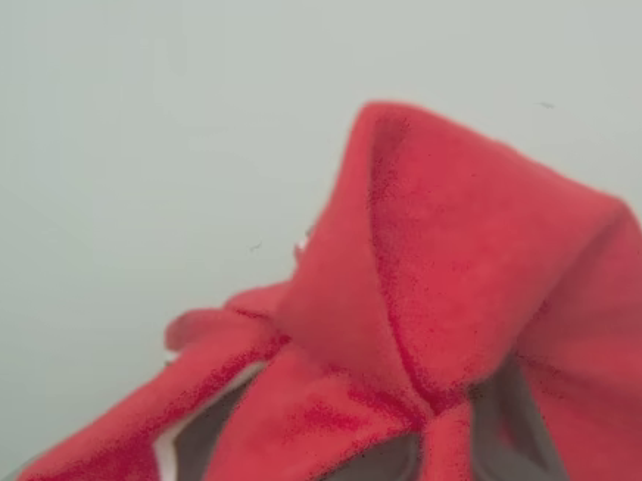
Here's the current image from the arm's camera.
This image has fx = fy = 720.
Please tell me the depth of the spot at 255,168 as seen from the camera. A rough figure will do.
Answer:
about 21 inches
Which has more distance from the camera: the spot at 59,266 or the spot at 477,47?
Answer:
the spot at 59,266
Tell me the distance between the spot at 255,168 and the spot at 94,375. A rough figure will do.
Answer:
about 10 inches
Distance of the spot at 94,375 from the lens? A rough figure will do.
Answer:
about 26 inches
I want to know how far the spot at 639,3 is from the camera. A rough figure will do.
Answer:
about 16 inches
